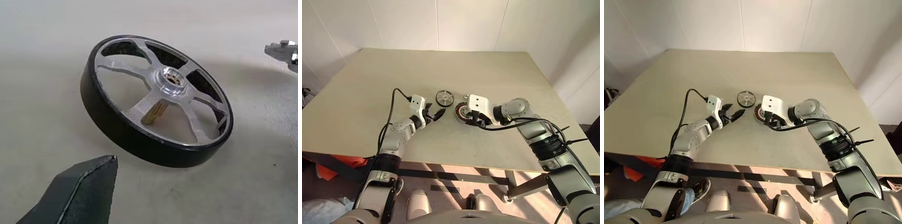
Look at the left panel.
<question>Pick the nearer of the spoked rotor at column 155, row 100 and point column 260, row 131. Answer in a sentence.</question>
<answer>Of the two, the spoked rotor at column 155, row 100 and point column 260, row 131, the one nearest the camera is the spoked rotor at column 155, row 100.</answer>
<question>Estimate, in the real 3D scene, the distance from the spoked rotor at column 155, row 100 to point column 161, row 95. Answer in mm. Answer in a sentence.</question>
<answer>The straight-line distance between the spoked rotor at column 155, row 100 and point column 161, row 95 is 6 mm.</answer>
<question>Measured from the camera, is point column 161, row 95 farther than point column 12, row 198? Write 1 for yes and 0 for no.</question>
<answer>1</answer>
<question>Find the distance between point column 268, row 112 and the camera. Answer in mm. Answer in a sentence.</question>
<answer>The distance between the lens and point column 268, row 112 is 207 mm.</answer>
